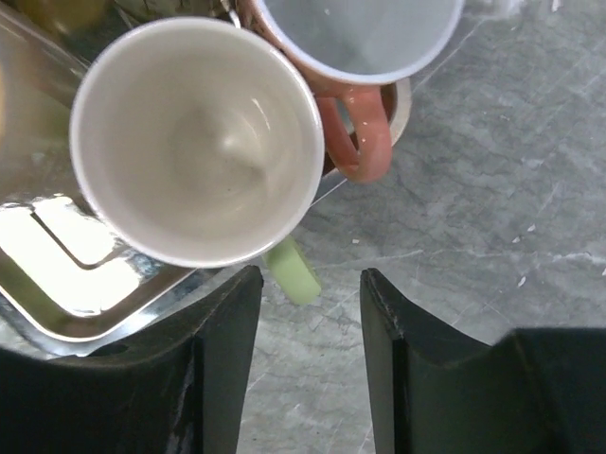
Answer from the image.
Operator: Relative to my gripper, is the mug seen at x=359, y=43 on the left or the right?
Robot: right
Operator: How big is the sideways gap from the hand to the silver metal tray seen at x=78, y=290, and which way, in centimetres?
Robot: left: 13.4 cm
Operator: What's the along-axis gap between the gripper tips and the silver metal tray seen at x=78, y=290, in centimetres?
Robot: 3.7 cm
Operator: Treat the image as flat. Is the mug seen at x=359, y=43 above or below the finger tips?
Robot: above
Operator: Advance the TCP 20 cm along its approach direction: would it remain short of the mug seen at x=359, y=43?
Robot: no
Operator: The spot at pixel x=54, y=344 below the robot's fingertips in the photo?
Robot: yes
